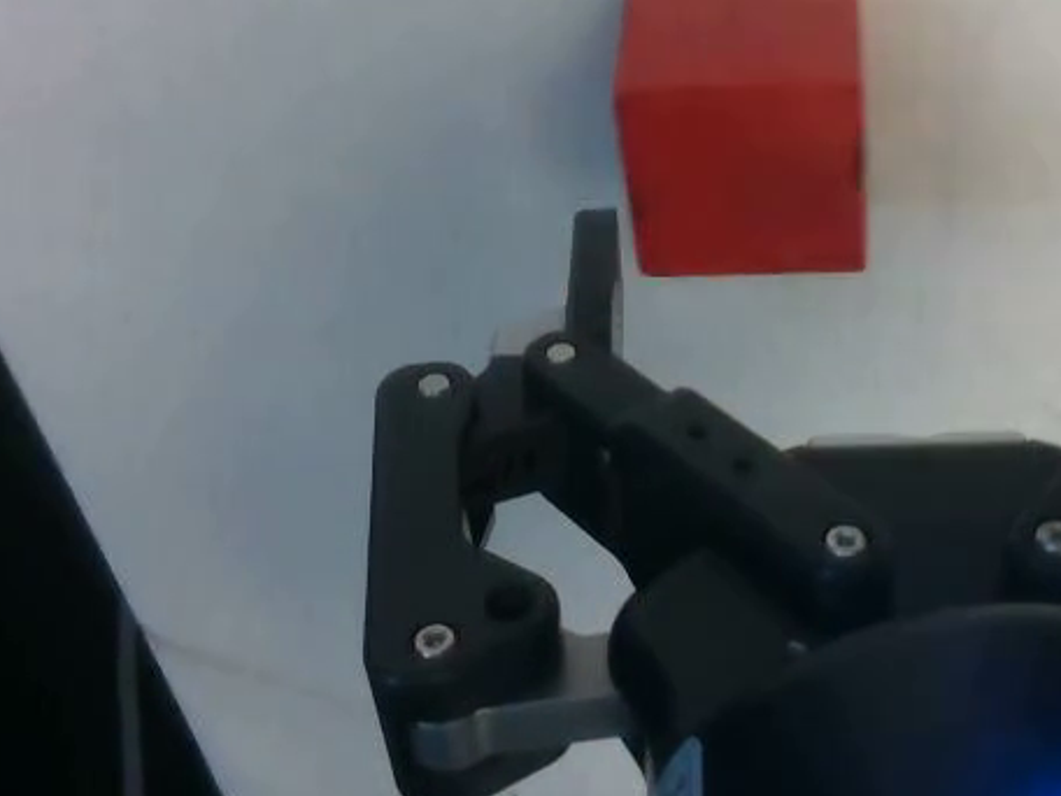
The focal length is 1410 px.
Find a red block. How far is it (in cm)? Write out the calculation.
Location: (741, 50)
Opposite edges: (618, 119), (862, 111)
Span in pixels = √((862 - 618)² + (119 - 111)²) = 244 px
Real span ≈ 4.8 cm
Depth = focal length × real span / span in pixels = 1410 × 4.8 / 244 = 27.7 cm
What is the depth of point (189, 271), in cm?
38.4
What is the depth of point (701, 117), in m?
0.281
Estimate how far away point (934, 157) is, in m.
0.342
